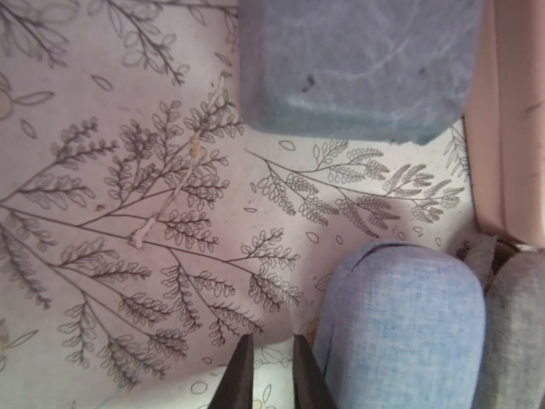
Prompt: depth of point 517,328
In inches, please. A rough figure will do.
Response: about 3 inches

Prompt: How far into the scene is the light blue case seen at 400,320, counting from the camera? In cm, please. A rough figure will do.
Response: about 7 centimeters

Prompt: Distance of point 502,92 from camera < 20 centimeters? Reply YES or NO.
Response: YES

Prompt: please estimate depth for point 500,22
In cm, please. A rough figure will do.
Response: about 8 centimeters

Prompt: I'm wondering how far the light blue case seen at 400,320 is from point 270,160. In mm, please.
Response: about 69 millimeters

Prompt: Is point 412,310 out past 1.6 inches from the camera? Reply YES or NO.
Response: YES

